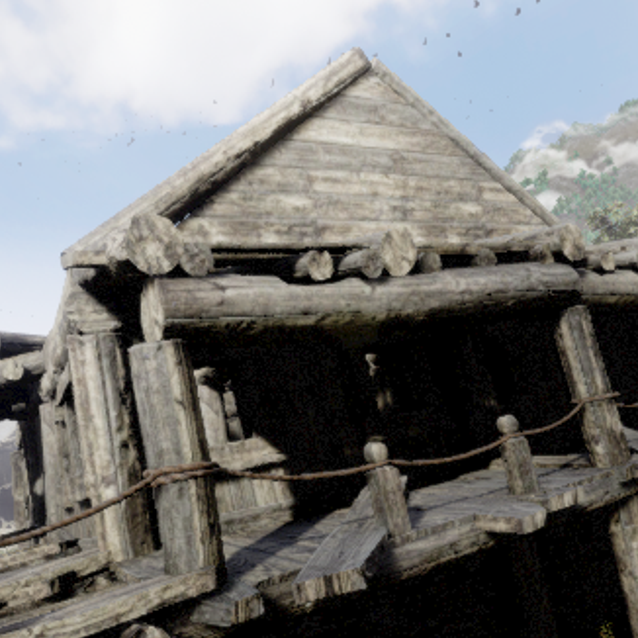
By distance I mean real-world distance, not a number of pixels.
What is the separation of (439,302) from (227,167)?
354 centimetres

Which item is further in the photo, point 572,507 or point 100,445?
point 100,445

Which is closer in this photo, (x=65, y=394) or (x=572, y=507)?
(x=572, y=507)

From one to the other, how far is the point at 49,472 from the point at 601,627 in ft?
29.1

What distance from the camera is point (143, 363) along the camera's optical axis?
4581mm

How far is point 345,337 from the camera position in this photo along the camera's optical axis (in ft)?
18.3

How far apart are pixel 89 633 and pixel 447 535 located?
2767 mm

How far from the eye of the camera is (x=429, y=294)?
5.86m

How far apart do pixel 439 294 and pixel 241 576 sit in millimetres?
3089

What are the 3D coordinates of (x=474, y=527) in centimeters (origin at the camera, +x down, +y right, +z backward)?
(178, 133, -504)

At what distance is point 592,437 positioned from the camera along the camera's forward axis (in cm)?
640

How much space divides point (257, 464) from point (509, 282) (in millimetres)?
3286

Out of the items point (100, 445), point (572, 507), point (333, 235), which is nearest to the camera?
point (572, 507)

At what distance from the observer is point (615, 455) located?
6.24 meters

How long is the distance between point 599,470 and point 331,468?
9.77 ft

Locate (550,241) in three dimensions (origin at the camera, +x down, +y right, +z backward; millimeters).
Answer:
(-818, 2558, -6900)

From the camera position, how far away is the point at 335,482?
282 inches

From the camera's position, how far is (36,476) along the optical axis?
12146mm

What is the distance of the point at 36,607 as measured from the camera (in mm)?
5203

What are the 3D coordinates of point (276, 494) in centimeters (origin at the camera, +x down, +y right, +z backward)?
(197, -46, -682)

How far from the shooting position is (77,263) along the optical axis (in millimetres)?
5158

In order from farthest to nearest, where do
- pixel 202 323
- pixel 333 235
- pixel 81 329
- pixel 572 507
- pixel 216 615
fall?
pixel 333 235, pixel 81 329, pixel 572 507, pixel 202 323, pixel 216 615

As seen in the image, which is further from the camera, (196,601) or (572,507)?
(572,507)
